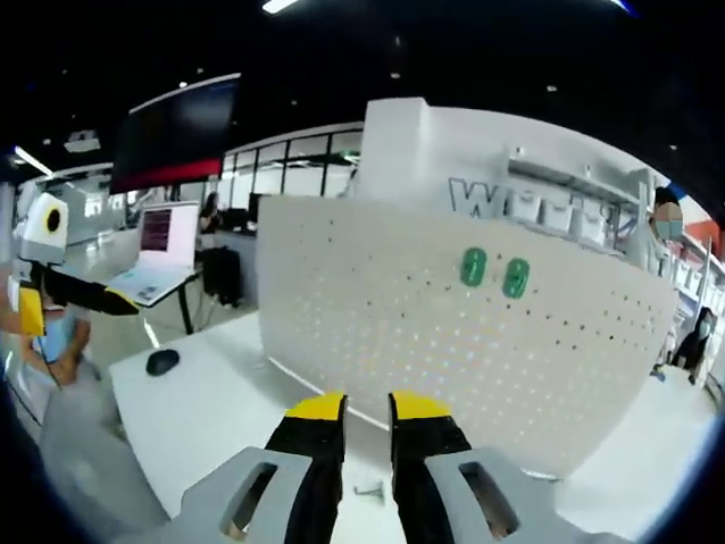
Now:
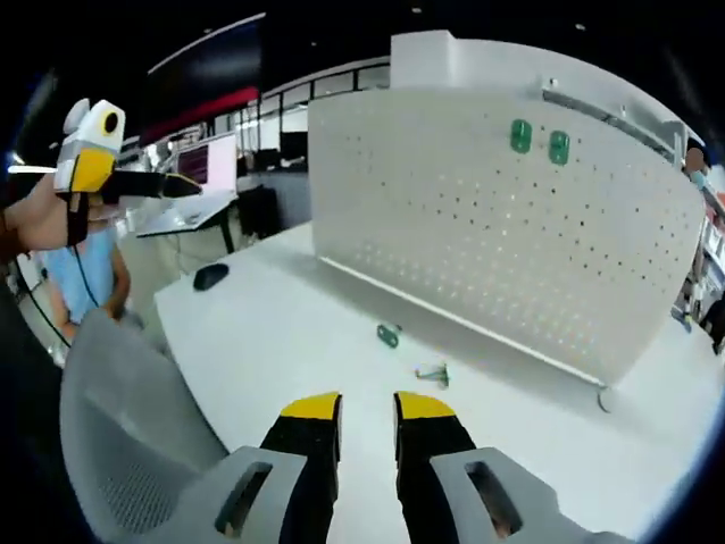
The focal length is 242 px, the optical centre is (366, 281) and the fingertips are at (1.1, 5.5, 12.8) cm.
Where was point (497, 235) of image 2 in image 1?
[443, 364]
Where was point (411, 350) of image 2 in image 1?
[350, 467]
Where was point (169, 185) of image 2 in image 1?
[110, 300]
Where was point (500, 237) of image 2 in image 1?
[447, 367]
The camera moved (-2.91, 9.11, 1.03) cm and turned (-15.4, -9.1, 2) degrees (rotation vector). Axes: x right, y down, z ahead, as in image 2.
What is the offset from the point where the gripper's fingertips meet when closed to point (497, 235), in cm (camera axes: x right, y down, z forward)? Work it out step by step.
Same point in image 1: (443, 364)
Lens distortion: too large to triangulate
Depth ≈ 29.4 cm
Right of the camera ≈ 18.0 cm
Down from the camera ≈ -6.3 cm
Offset = (right, down, depth) − fingertips = (18.0, -6.3, 29.4) − (1.1, 5.5, 12.8) = (16.9, -11.8, 16.6) cm
Between the fingers? no
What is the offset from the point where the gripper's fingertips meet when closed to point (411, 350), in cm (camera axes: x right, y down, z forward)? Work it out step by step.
Same point in image 1: (350, 467)
Lens distortion: too large to triangulate
Depth ≈ 34.4 cm
Right of the camera ≈ 6.7 cm
Down from the camera ≈ 10.3 cm
Offset = (right, down, depth) − fingertips = (6.7, 10.3, 34.4) − (1.1, 5.5, 12.8) = (5.6, 4.8, 21.6) cm
Between the fingers? no
